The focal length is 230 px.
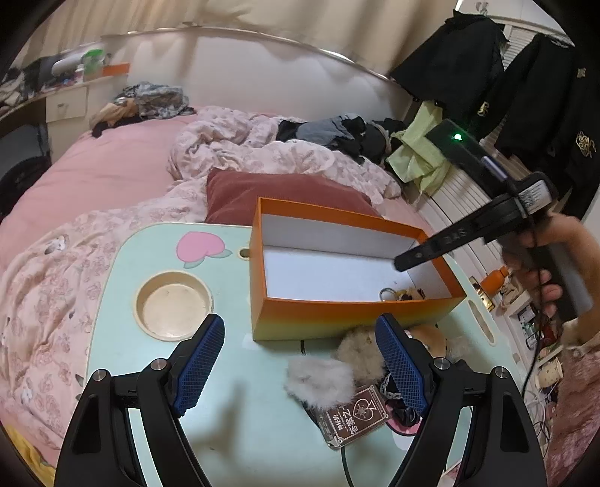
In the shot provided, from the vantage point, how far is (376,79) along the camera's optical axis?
104.4 centimetres

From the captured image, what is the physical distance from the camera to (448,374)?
6.1 centimetres

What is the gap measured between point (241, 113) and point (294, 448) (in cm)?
127.1

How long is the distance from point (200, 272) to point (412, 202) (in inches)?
45.44

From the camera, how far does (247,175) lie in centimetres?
39.3

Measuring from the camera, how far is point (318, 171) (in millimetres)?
649

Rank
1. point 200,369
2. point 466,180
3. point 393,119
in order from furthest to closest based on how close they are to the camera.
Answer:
point 393,119
point 466,180
point 200,369

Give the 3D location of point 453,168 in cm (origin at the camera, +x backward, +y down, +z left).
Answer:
(-88.6, -42.2, -75.3)

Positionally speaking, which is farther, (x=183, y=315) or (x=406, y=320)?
(x=406, y=320)

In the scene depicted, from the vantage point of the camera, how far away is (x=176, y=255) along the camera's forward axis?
227mm

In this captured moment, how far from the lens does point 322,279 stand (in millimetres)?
263

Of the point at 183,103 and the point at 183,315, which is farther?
the point at 183,103

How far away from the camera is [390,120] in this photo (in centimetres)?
115.4

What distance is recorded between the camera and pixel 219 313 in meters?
0.200

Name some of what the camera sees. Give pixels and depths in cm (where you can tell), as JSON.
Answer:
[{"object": "mint lap table", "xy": [233, 419], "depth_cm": 13.6}, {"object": "brown card box", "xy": [354, 419], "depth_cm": 13.9}, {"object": "orange box", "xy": [337, 317], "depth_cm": 17.8}, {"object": "grey fluffy pom", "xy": [321, 380], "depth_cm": 15.4}, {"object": "floral quilt", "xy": [56, 299]}, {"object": "beige fluffy pom", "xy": [359, 355], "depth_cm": 17.8}]

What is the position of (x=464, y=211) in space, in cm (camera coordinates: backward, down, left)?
(-83.8, -19.8, -74.7)

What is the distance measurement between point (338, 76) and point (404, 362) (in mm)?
1452

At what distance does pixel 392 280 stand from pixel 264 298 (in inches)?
8.38
